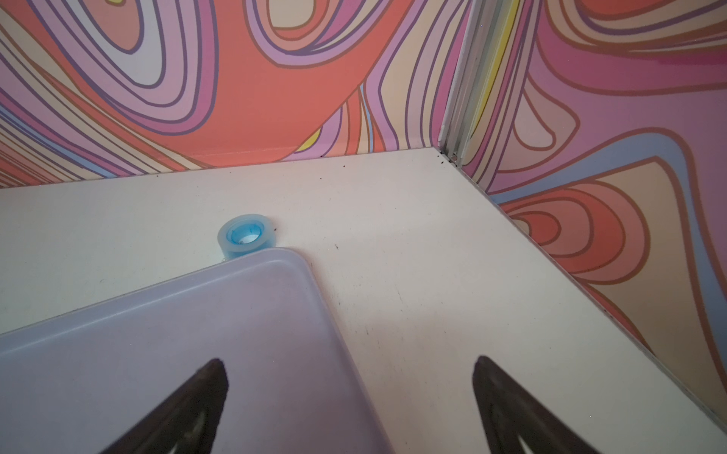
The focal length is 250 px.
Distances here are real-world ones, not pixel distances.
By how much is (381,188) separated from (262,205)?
0.522 feet

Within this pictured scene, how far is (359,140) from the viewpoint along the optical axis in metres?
0.436

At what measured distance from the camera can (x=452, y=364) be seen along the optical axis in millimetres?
187

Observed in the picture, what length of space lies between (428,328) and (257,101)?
356mm

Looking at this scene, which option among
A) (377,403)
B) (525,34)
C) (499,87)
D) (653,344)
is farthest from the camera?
(499,87)

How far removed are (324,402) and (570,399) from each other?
0.168m

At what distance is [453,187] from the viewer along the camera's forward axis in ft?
1.189

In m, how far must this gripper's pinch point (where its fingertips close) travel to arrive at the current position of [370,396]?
0.092

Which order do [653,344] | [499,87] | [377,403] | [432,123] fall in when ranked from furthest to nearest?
[432,123] > [499,87] > [653,344] > [377,403]

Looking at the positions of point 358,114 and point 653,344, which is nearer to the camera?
point 653,344

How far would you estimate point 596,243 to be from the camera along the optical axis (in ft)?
0.874

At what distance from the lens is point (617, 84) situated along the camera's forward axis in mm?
239

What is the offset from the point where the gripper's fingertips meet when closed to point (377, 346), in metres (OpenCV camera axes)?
(0.018, 0.035, 0.098)

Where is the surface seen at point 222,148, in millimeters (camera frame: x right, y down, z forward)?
(-200, -113, 391)

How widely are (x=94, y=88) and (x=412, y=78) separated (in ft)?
1.419

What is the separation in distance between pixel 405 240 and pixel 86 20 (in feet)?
1.414

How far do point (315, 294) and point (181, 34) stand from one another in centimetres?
34.1

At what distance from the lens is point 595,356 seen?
0.645ft

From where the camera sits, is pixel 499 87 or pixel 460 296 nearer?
pixel 460 296

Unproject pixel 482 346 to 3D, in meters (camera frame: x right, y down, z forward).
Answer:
(0.101, 0.087, 0.198)

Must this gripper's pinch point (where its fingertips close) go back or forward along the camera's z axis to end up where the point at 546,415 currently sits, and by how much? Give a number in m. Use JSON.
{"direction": "back", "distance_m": 0.027}

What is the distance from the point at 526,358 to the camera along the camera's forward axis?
0.193 metres

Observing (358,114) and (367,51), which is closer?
(367,51)

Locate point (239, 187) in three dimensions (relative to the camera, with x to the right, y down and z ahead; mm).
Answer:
(-153, -49, 343)

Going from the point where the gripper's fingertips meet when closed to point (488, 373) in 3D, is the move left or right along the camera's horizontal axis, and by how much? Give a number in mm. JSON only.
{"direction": "right", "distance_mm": 48}

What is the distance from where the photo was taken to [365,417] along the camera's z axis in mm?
161

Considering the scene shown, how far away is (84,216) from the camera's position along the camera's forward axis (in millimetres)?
290
